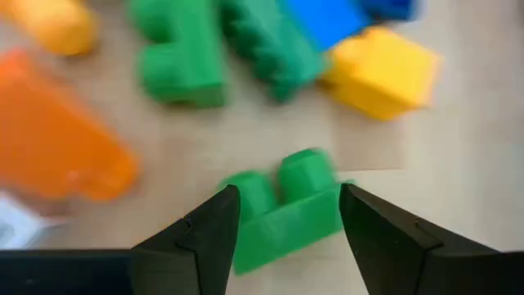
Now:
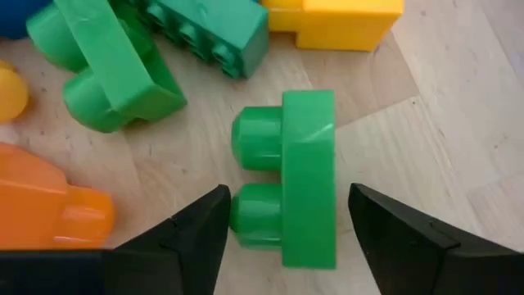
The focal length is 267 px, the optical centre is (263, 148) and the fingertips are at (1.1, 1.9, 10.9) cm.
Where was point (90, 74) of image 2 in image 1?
[169, 50]
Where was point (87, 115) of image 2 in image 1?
[149, 81]
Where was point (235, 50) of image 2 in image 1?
[292, 83]
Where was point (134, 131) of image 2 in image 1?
[178, 109]
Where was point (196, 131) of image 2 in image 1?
[226, 128]
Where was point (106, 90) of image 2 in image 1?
[184, 70]
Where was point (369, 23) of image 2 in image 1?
[391, 103]
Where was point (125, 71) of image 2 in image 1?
[205, 63]
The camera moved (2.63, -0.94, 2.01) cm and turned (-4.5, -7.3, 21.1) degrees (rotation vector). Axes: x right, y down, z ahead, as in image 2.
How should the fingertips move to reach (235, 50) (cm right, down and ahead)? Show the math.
Same point in image 1: (292, 83)
Lens distortion: small
Corrected for the turn = (292, 83) rotated by (4.5, 7.3, -21.1) degrees = (297, 47)
Disparity in x = 297 - 235 = 62 px
Pixels from centre = 297 - 263 = 34 px
Depth = (focal length · move right - pixels from centre · move ahead) / disparity = (267 · 2.63 - 34 · 2.01) / 62 = (702.21 - 68.34) / 62 = 633.87 / 62 = 10.2 cm
Right of the camera = (x - centre x) · depth / focal length = (235 - 263) · 10.2 / 267 = -1.1 cm
Down from the camera = (y - centre y) · depth / focal length = (50 - 148) · 10.2 / 267 = -3.7 cm
From the fingertips = (right, down, depth) - fingertips = (-1.1, -3.7, 10.2) - (1.1, 1.9, 10.9) = (-2.2, -5.6, -0.7) cm
Would the fingertips close on that exact spot? no
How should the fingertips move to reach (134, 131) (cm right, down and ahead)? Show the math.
Same point in image 1: (178, 109)
Lens distortion: small
Corrected for the turn = (178, 109) rotated by (4.5, 7.3, -21.1) degrees = (201, 116)
Disparity in x = 201 - 134 = 67 px
Pixels from centre = 201 - 263 = -62 px
Depth = (focal length · move right - pixels from centre · move ahead) / disparity = (267 · 2.63 - (-62) · 2.01) / 67 = (702.21 - (-124.62)) / 67 = 826.83 / 67 = 12.3 cm
Right of the camera = (x - centre x) · depth / focal length = (134 - 263) · 12.3 / 267 = -5.9 cm
Down from the camera = (y - centre y) · depth / focal length = (131 - 148) · 12.3 / 267 = -0.8 cm
From the fingertips = (right, down, depth) - fingertips = (-5.9, -0.8, 12.3) - (1.1, 1.9, 10.9) = (-7.0, -2.7, 1.4) cm
Would the fingertips close on that exact spot? no
